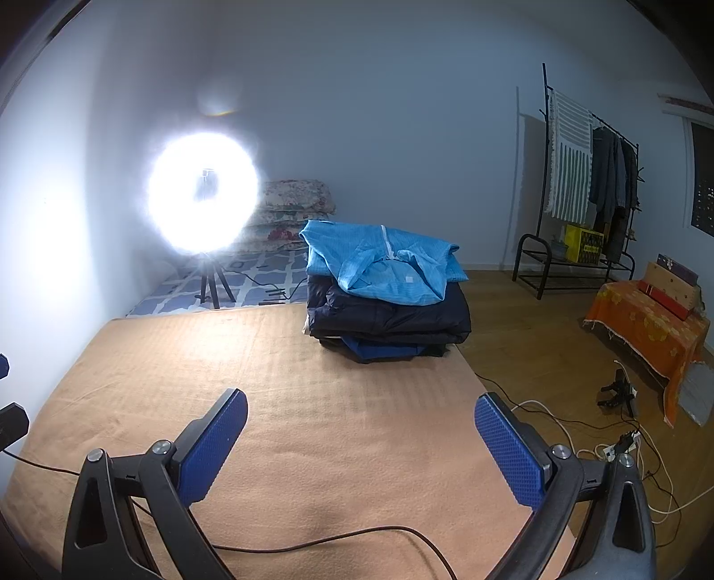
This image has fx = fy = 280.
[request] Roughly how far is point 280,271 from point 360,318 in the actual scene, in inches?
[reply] 23.8 inches
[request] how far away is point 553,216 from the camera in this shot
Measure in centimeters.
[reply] 169.7 centimeters
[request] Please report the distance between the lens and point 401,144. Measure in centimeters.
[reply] 171.9 centimeters
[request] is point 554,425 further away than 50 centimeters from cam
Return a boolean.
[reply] true
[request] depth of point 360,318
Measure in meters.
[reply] 0.444 meters
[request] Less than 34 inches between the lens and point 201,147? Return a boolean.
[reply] true
